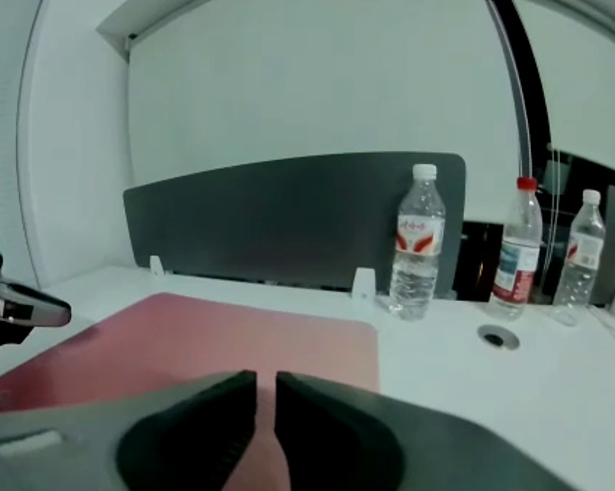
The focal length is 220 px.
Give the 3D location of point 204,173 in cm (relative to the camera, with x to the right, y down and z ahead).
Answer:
(-21.3, -15.7, 42.1)

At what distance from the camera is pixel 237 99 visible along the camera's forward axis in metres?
0.556

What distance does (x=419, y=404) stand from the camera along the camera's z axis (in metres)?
0.180

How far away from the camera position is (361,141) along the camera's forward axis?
52.5cm

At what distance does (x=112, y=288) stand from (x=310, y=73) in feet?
2.514

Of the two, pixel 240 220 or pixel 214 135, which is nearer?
pixel 240 220

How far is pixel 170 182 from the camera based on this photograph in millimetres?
445

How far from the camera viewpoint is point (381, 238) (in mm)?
377

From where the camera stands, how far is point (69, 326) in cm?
23.8

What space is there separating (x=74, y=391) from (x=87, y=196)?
2.482ft

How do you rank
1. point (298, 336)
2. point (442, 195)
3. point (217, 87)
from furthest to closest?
1. point (217, 87)
2. point (442, 195)
3. point (298, 336)

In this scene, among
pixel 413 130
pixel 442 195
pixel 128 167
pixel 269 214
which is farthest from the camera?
pixel 128 167

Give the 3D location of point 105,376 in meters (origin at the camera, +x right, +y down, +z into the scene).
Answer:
(-0.232, 0.156, 0.162)

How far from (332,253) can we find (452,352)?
24.4cm

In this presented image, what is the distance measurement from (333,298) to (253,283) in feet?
0.596

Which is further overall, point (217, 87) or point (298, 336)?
point (217, 87)

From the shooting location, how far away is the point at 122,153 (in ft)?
2.195

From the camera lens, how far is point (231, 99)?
0.559m

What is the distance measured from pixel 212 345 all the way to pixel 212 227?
0.273m

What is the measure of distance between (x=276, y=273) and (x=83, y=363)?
1.198 ft

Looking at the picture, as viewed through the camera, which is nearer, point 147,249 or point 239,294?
point 239,294

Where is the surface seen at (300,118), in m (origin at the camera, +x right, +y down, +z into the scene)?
(-0.009, -0.332, 0.539)

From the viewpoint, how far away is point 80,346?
19.9 centimetres
